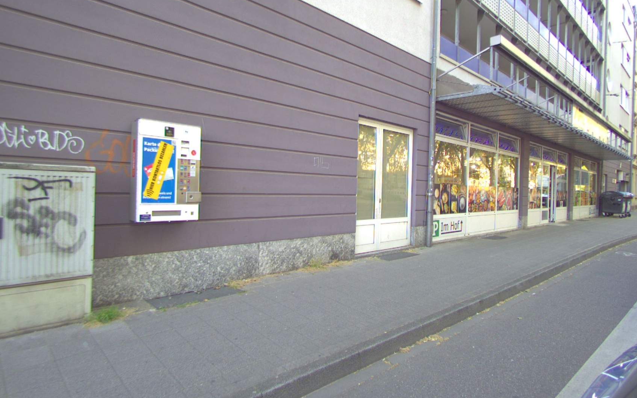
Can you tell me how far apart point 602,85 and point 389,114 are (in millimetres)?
20877

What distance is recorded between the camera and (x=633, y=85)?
28283 mm

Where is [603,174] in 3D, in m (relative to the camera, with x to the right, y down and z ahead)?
(16.32, -1.34, 21.53)

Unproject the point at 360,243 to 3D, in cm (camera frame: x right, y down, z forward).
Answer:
(76, 77, 678)

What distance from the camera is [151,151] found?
385 centimetres

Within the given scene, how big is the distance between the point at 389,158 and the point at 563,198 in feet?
41.3

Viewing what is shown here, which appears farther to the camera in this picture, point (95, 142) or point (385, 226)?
point (385, 226)

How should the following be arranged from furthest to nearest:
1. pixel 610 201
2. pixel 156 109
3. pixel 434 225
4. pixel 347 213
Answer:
pixel 610 201 > pixel 434 225 > pixel 347 213 > pixel 156 109

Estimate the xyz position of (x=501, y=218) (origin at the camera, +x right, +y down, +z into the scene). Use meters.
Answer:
(5.59, 0.56, 11.49)

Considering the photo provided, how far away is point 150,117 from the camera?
4059 millimetres

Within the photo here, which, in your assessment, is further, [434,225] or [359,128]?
[434,225]

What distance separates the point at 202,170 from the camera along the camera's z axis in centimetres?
451

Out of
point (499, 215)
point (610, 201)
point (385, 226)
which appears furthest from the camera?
point (610, 201)

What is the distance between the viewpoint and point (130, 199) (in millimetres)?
3958

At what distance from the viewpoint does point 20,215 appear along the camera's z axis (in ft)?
10.00

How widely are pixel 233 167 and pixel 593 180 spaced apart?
22066 millimetres

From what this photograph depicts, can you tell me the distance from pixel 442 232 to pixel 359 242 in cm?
303

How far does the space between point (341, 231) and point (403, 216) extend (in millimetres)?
2026

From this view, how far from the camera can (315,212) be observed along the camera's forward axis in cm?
586

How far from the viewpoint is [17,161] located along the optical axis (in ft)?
9.95

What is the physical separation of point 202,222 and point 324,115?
2563mm

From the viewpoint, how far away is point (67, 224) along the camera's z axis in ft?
10.8

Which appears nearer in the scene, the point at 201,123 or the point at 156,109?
the point at 156,109
